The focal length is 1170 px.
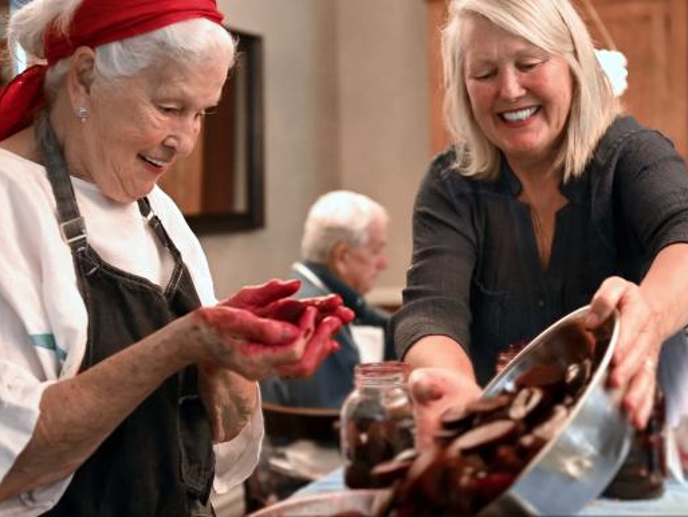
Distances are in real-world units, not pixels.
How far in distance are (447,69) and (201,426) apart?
2.64ft

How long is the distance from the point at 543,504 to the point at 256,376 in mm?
512

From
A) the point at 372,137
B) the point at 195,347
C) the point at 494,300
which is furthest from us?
the point at 372,137

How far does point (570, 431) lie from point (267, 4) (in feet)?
14.2

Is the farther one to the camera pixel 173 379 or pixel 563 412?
pixel 173 379

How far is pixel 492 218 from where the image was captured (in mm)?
2118

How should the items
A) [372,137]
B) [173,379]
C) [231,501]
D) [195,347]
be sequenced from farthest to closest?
[372,137]
[231,501]
[173,379]
[195,347]

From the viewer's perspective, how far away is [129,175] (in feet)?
5.91

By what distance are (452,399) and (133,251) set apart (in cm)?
61

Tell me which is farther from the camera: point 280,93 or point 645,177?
point 280,93

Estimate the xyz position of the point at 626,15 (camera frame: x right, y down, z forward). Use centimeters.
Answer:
(120, -103, 495)

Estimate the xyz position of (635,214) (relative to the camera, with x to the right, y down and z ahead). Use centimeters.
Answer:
(49, -7, 195)

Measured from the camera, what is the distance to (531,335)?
6.84ft

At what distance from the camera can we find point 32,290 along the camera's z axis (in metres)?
1.66

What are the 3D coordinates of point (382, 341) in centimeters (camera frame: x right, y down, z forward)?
(14, 29, 411)

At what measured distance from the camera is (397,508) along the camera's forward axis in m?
1.16

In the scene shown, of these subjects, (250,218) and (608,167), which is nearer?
(608,167)

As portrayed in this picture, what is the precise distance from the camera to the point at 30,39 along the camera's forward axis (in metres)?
1.88

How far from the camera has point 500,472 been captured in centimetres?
113

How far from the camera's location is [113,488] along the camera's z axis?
5.64ft

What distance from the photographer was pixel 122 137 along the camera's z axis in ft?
5.80

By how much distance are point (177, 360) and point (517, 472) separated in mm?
579

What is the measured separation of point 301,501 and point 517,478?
0.87 feet
